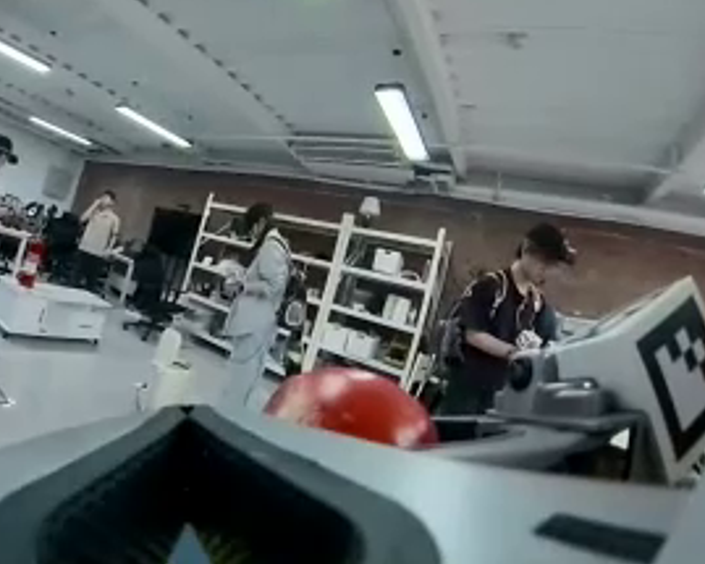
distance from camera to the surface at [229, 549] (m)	0.09
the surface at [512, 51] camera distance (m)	2.50
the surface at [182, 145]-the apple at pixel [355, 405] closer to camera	apple at pixel [355, 405]
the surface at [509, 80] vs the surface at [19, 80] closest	surface at [509, 80]
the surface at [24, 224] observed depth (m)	3.22
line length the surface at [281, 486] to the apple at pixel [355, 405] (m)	0.08
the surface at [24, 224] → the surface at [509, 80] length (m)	4.78
